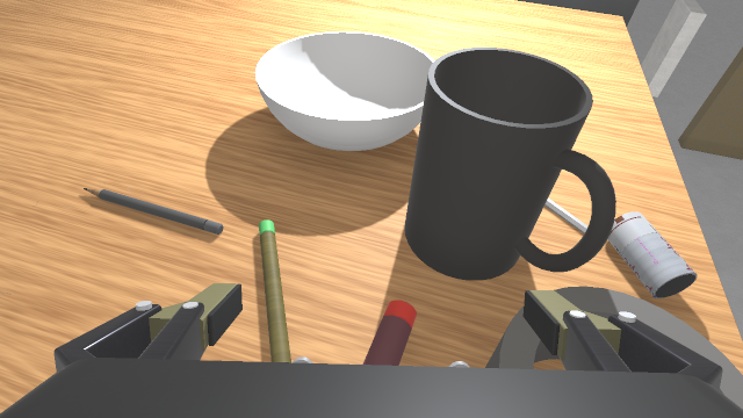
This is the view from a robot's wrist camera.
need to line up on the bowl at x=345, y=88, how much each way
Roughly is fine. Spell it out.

One inch to the left / four inches up.

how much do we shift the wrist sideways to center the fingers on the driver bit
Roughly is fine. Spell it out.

Five inches to the right.

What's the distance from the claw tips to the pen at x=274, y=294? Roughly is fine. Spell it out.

Four inches.

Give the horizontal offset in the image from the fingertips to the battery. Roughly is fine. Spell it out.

Six inches to the right.

